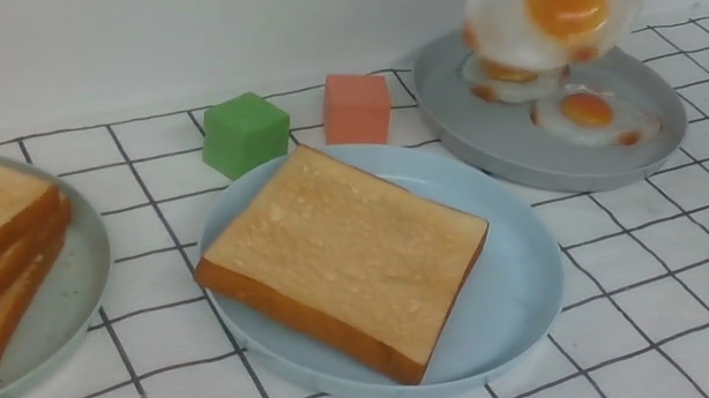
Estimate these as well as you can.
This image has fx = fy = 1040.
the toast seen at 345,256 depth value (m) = 0.51
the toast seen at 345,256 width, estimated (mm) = 116
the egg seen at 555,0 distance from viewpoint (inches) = 21
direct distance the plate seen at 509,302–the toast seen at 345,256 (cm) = 10
